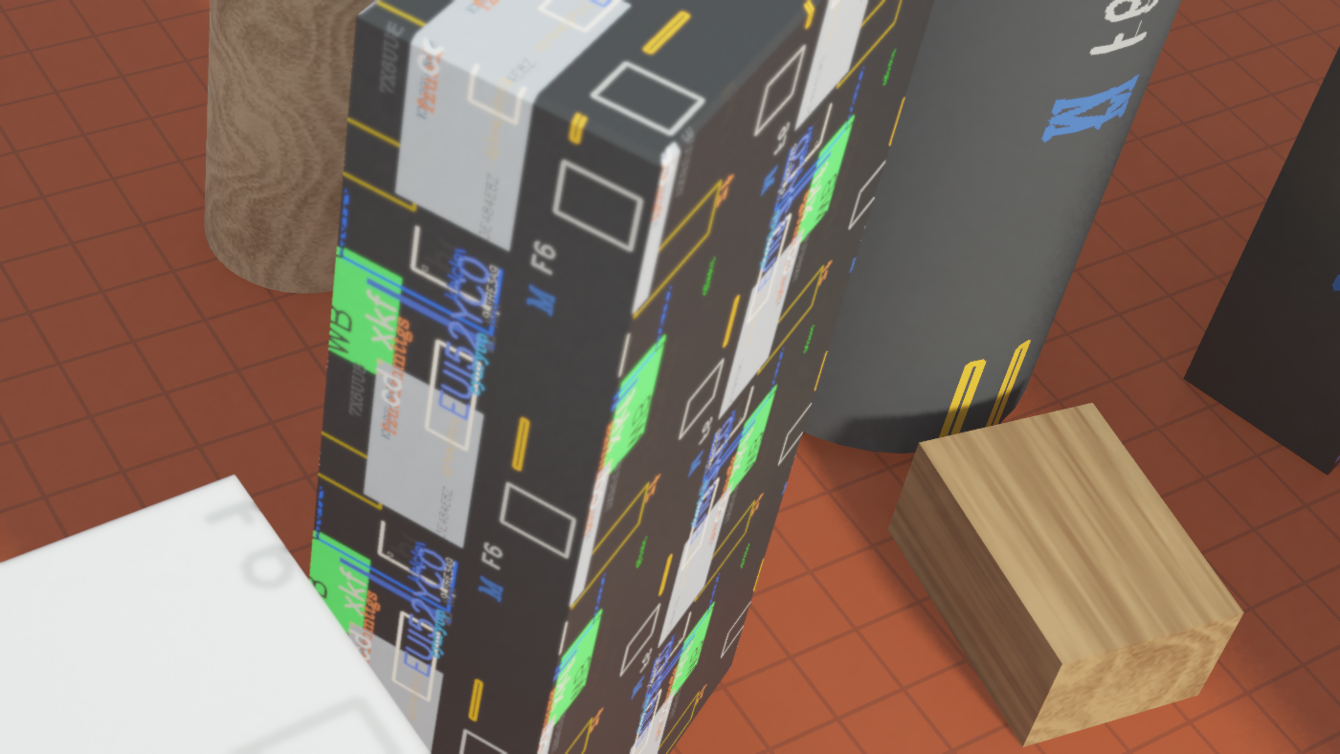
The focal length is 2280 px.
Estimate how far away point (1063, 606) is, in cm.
40.7
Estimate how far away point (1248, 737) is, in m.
0.426
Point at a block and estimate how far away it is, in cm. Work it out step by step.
Pixel: (1060, 572)
Edges: (978, 429), (1150, 708)
Size in pixels = sqrt((1150 - 978)^2 + (708 - 429)^2) = 328 px
Actual size: about 6.1 cm
Depth = focal length * actual size / size in pixels = 2280 * 6.1 / 328 = 42.4 cm
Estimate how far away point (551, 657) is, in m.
0.292
